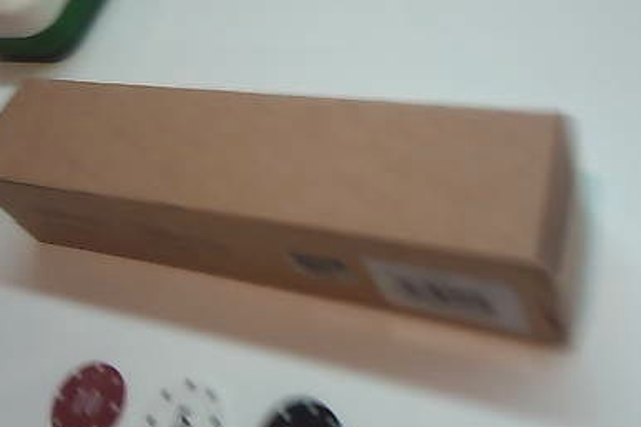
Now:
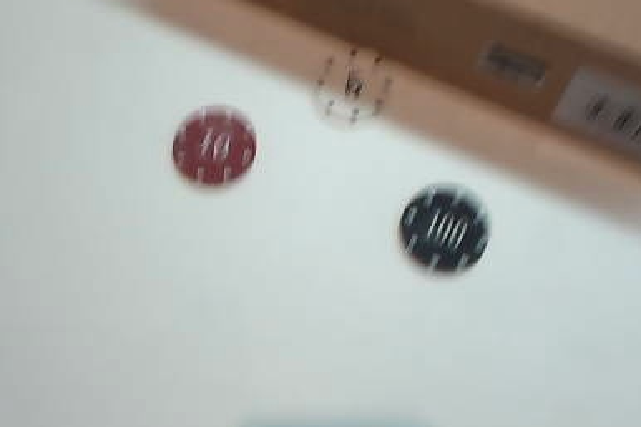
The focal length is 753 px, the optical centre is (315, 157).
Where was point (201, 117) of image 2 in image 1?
[73, 377]
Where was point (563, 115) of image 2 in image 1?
[393, 298]
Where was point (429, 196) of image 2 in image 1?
[283, 413]
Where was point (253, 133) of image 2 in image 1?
[121, 382]
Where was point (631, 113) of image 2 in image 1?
[436, 287]
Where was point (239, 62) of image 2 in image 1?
[115, 312]
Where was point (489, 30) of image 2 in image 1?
[276, 241]
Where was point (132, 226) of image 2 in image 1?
out of view
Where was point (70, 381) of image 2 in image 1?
out of view
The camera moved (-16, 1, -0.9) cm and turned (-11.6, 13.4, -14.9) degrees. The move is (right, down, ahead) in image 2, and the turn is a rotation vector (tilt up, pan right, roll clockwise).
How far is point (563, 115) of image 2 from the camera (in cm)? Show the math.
In image 1: (393, 298)
Lens distortion: small
With the camera's turn undone = (393, 298) rotated by (11.6, -13.4, 14.9) degrees = (199, 138)
Shift in x = 199 - 563 = -364 px
Pixels from centre = 199 - 315 = -116 px
Depth = (focal length * move right - pixels from centre * move ahead) / shift = (753 * (-16) - (-116) * (-0.9)) / (-364) = (-12048 - 104.4) / (-364) = -12152.4 / (-364) = 33.4 cm
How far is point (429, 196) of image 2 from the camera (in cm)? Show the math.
In image 1: (283, 413)
Lens distortion: small
With the camera's turn undone = (283, 413) rotated by (11.6, -13.4, 14.9) degrees = (62, 221)
Shift in x = 62 - 429 = -367 px
Pixels from centre = 62 - 315 = -253 px
Depth = (focal length * move right - pixels from centre * move ahead) / shift = (753 * (-16) - (-253) * (-0.9)) / (-367) = (-12048 - 227.7) / (-367) = -12275.7 / (-367) = 33.4 cm
